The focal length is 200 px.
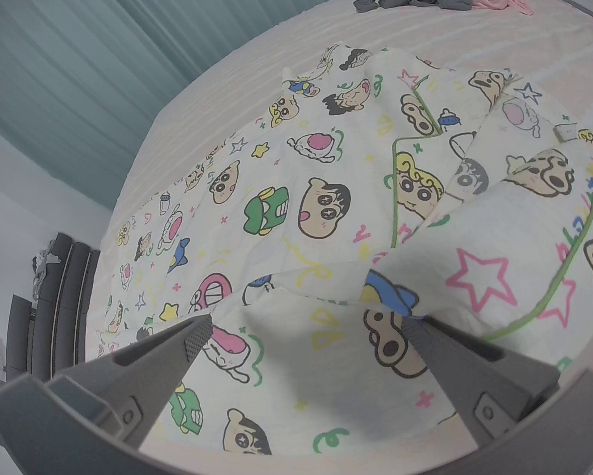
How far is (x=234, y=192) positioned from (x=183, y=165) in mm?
197

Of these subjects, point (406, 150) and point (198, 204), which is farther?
point (198, 204)

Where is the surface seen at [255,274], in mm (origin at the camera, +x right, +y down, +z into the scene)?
(-31, 28, 150)

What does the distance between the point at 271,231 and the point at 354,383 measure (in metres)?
0.118

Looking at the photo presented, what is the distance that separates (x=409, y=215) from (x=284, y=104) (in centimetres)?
20.4

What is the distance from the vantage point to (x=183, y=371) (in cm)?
7.0

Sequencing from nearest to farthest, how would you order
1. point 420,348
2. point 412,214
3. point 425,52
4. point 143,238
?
point 420,348 → point 412,214 → point 425,52 → point 143,238

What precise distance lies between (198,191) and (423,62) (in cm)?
30.1

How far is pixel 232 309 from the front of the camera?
133mm

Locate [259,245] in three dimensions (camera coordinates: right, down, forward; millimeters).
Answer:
(-30, 7, 161)

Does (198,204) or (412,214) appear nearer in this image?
(412,214)

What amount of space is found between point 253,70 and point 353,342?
1.900 feet

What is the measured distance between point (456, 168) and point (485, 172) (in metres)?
0.022

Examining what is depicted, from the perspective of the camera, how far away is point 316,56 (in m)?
0.284

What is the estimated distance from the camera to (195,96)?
0.577 m

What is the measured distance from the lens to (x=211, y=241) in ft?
0.620

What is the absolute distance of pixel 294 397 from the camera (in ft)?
0.311

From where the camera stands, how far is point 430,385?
67 mm

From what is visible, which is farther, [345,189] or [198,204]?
[198,204]

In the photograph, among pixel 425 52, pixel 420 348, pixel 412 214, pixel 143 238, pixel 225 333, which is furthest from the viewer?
pixel 143 238

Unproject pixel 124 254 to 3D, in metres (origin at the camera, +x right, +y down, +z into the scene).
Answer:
(-0.308, 0.036, 0.295)

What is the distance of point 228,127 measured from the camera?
0.966ft

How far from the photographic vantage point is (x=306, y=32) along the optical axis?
400 mm
